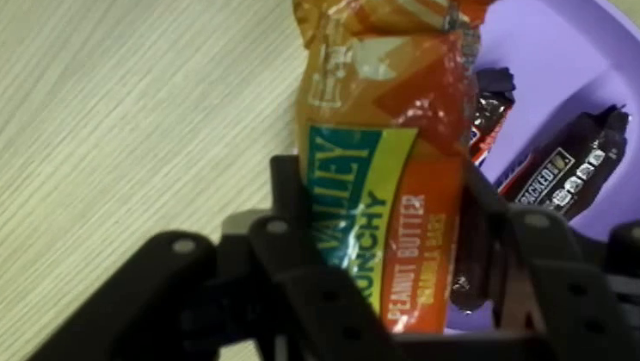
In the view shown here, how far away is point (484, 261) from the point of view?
0.466 ft

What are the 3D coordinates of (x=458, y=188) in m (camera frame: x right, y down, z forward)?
(0.032, 0.002, 0.151)

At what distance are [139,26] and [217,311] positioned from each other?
0.713 feet

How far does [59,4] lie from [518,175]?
0.251 metres

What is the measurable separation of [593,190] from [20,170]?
30.0 centimetres

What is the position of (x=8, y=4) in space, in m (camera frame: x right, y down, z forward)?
(-0.151, -0.085, 0.286)

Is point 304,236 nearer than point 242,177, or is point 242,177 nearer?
point 304,236

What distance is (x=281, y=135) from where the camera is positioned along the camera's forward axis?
33.7 centimetres

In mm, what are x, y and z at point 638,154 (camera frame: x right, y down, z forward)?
(172, -15, 360)

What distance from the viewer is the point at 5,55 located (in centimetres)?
29.8

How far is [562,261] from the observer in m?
0.113

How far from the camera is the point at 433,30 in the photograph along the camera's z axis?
14.1 centimetres

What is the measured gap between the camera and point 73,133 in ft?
1.055

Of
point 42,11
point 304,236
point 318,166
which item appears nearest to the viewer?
point 304,236

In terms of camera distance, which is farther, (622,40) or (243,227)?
(622,40)

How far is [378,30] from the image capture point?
0.140 metres

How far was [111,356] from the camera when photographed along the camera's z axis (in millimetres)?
91

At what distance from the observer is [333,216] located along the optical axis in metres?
0.148

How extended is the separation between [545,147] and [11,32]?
27.7 centimetres

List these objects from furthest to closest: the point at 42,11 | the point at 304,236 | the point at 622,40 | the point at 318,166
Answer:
the point at 622,40, the point at 42,11, the point at 318,166, the point at 304,236

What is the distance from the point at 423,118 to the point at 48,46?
0.228 metres

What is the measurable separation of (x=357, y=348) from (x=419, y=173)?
0.068m

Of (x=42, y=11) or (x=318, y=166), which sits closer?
(x=318, y=166)
